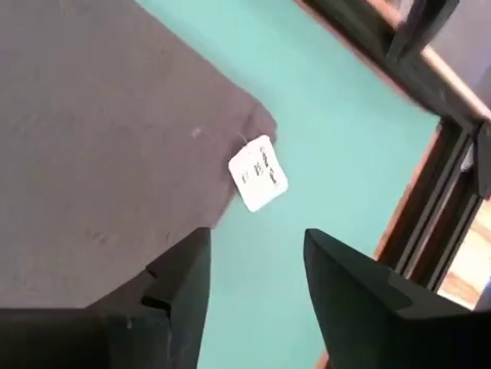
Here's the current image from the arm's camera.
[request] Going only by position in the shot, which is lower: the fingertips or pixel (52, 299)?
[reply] Pixel (52, 299).
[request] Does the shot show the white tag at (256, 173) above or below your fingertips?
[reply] Above.
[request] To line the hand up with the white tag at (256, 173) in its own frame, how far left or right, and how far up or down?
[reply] Right by 12 mm, then down by 20 mm.
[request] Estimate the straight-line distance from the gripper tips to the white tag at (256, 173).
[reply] About 133 mm.
